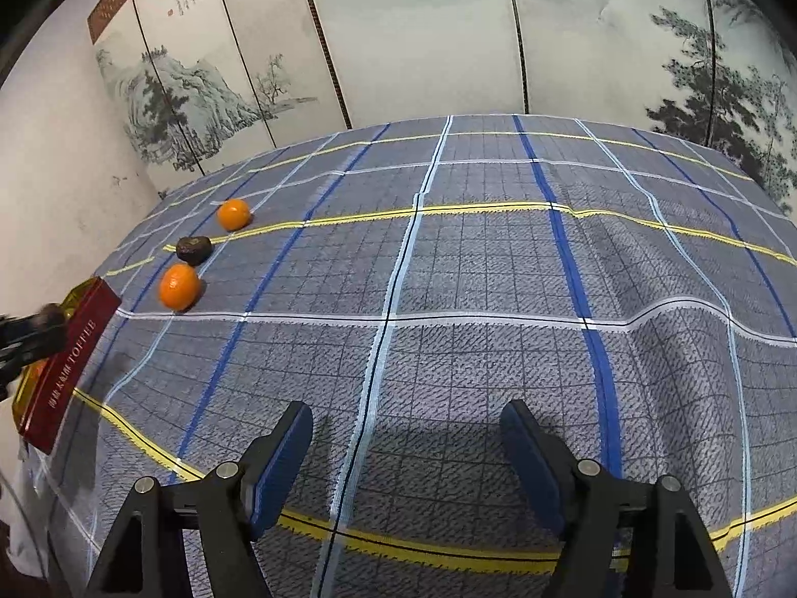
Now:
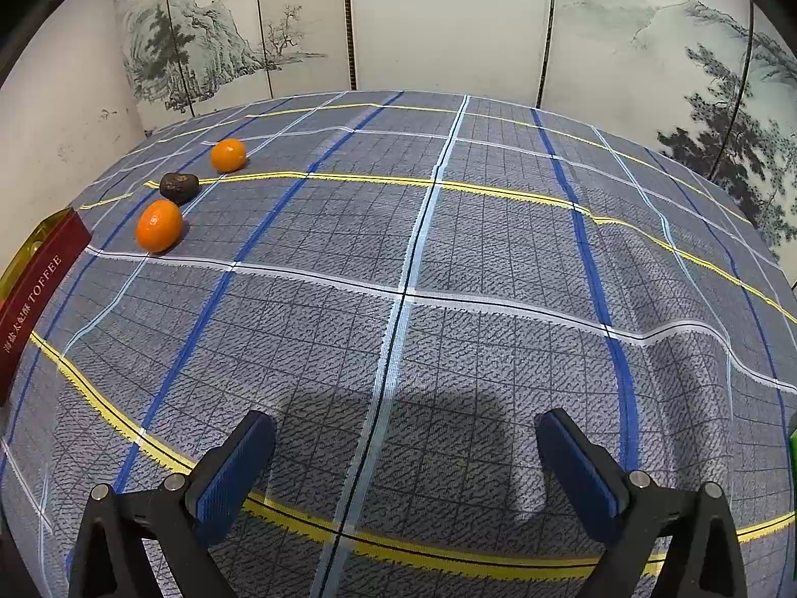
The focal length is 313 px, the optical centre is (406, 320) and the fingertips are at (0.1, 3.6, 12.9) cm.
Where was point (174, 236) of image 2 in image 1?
[193, 295]
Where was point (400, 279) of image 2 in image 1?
[383, 308]
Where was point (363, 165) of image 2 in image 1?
[352, 205]
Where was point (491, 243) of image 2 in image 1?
[468, 260]
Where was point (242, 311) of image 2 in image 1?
[253, 353]
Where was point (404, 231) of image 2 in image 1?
[388, 263]
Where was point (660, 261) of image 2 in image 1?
[642, 243]
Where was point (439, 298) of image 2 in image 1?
[417, 318]
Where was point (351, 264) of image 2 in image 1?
[341, 301]
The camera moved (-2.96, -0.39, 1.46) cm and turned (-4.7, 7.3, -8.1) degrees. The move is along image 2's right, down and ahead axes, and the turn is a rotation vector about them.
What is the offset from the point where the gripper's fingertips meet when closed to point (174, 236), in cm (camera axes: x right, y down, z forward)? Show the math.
Match in image 1: (193, 295)
Lens distortion: too large to triangulate
Depth by eye ~ 17.3 cm
Right of the camera ~ -16.7 cm
Down from the camera ~ -6.0 cm
From the fingertips = (right, down, depth) - fingertips = (-16.7, -6.0, 17.3) - (0.1, 3.6, 12.9) = (-16.8, -9.6, 4.4) cm
Is that point where the fingertips would close? no
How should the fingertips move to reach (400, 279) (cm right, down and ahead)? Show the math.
Match in image 1: (383, 308)
Lens distortion: small
Corrected for the turn = (383, 308) rotated by (4.7, -7.3, 8.1) degrees = (346, 276)
Shift in x = 346 - 400 = -54 px
Pixels from centre = 346 - 406 = -60 px
Depth = (focal length * move right - pixels from centre * move ahead) / shift = (313 * (-2.96) - (-60) * 1.46) / (-54) = (-926.48 - (-87.6)) / (-54) = -838.88 / (-54) = 15.5 cm
Right of the camera = (x - centre x) * depth / focal length = (400 - 406) * 15.5 / 313 = -0.3 cm
Down from the camera = (y - centre y) * depth / focal length = (279 - 320) * 15.5 / 313 = -2.0 cm
From the fingertips = (right, down, depth) - fingertips = (-0.3, -2.0, 15.5) - (0.1, 3.6, 12.9) = (-0.4, -5.6, 2.6) cm
Is that point where the fingertips would close? no
